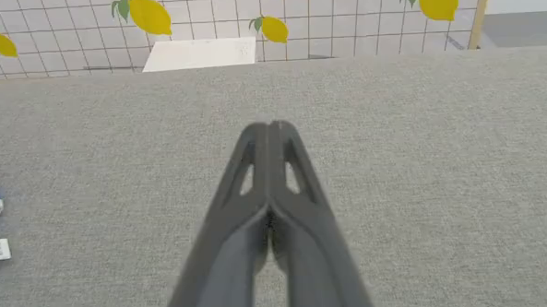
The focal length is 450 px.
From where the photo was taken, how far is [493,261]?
0.822ft

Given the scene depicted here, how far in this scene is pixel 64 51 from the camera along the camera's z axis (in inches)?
36.88

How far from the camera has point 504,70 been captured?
1.326 ft

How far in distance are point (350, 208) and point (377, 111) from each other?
10.8 cm

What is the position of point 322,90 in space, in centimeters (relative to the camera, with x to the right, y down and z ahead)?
(4.1, -5.5, 38.6)

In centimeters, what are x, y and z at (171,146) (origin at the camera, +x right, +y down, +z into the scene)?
(-7.7, -0.6, 33.4)

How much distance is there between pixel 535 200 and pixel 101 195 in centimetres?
27.2

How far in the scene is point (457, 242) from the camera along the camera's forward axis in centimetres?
26.0

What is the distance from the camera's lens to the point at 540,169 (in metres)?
0.300

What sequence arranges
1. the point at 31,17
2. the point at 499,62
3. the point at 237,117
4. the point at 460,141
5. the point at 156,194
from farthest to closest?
the point at 31,17 > the point at 499,62 > the point at 237,117 > the point at 460,141 > the point at 156,194

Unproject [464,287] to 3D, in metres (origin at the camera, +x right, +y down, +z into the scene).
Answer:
(0.096, 0.067, 0.240)

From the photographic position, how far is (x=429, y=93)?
0.375 meters

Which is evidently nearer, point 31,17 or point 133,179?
point 133,179

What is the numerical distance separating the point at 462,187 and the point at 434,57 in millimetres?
191

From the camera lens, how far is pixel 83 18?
887mm

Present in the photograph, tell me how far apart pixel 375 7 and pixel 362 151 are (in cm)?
65.9

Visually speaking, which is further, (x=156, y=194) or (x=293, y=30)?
(x=293, y=30)

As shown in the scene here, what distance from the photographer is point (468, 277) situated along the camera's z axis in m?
0.244

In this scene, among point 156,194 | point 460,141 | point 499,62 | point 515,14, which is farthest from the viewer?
point 515,14

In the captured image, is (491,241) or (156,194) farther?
(156,194)

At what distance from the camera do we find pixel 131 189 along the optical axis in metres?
0.302

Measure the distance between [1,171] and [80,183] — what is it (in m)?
0.071

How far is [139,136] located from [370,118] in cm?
17.9
